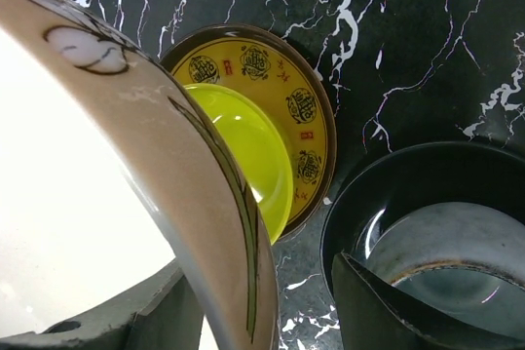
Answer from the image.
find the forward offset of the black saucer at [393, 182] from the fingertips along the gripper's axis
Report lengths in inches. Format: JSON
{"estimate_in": 3.1}
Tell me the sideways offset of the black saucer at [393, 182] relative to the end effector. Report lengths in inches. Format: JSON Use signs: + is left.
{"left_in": -3.0}
